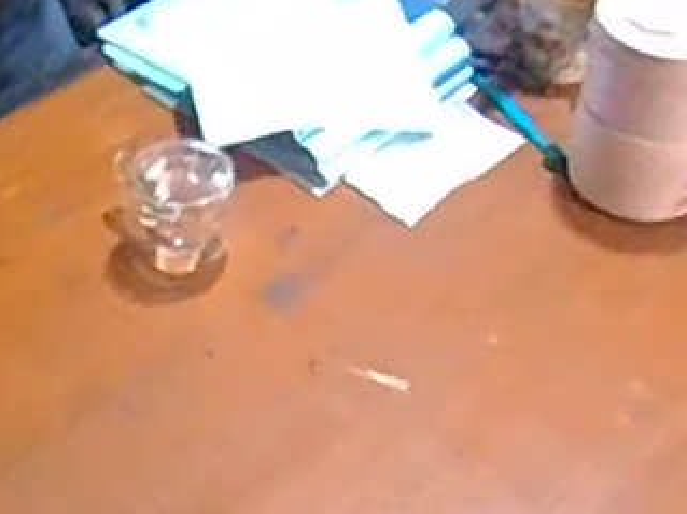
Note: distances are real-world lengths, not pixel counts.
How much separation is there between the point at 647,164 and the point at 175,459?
44.9cm

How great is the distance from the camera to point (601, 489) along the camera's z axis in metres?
0.87

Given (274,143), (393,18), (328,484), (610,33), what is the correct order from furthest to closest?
1. (393,18)
2. (274,143)
3. (610,33)
4. (328,484)

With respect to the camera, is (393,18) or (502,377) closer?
(502,377)

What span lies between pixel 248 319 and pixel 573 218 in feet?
0.94

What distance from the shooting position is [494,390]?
0.92 m

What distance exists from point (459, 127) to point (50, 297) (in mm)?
401

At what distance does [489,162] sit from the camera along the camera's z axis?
3.572ft

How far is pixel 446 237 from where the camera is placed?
3.364ft

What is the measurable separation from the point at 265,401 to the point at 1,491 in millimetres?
206

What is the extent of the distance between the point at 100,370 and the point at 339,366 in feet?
0.59

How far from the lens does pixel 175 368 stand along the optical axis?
920 millimetres

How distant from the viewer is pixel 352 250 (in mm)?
1016

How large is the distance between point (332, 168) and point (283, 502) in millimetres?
331

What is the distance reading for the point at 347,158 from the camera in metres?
1.07

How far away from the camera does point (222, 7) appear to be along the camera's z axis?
4.047ft

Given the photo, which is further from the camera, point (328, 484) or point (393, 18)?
point (393, 18)

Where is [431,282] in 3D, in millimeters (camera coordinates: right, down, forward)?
(69, 20, 995)

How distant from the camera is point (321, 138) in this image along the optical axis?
105.5cm

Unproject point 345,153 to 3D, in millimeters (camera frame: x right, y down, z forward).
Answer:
(1, -90, 1069)

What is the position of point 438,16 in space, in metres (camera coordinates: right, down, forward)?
(0.089, -0.229, 1.171)

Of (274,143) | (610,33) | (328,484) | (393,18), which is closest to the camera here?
(328,484)

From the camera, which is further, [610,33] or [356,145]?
[356,145]
